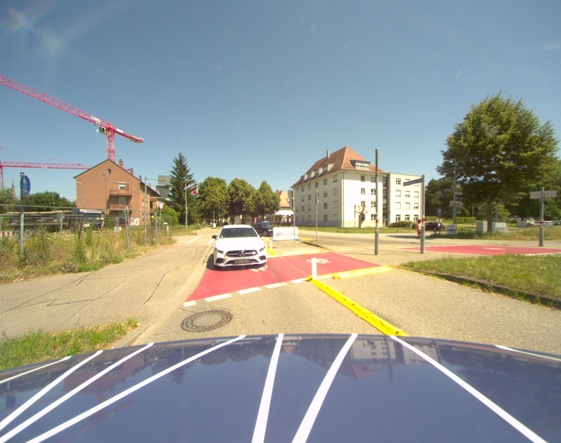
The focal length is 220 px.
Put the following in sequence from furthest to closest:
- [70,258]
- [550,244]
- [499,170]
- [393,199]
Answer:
[393,199] → [499,170] → [550,244] → [70,258]

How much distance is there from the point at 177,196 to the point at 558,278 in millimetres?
58449

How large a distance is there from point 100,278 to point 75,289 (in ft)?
3.21

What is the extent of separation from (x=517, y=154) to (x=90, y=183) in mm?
56228

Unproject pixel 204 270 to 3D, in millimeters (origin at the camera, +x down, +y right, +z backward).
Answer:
(1751, -2708, -7783)

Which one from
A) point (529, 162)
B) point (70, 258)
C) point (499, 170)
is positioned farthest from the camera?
point (499, 170)

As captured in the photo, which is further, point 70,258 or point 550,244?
point 550,244

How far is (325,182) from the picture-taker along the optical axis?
4991 centimetres

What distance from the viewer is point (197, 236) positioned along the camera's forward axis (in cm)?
2636

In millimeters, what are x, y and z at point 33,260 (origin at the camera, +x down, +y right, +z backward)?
(1124, -7045, -6207)

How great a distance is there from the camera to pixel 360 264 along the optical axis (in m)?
8.00

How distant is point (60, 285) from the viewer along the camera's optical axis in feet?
18.6

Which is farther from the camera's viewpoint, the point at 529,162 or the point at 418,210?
the point at 418,210

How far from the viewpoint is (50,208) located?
59081 millimetres

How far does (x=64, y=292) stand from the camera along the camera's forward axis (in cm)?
517

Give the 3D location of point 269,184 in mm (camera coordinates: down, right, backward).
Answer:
(-8624, -2592, -51399)

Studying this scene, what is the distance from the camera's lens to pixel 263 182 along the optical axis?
51.1m

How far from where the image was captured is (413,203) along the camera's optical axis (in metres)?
50.3

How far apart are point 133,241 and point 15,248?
3778mm

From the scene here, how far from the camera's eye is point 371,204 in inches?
1811

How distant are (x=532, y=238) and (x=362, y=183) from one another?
30351 mm

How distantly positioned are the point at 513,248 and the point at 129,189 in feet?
164

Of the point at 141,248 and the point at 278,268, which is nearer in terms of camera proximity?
the point at 278,268
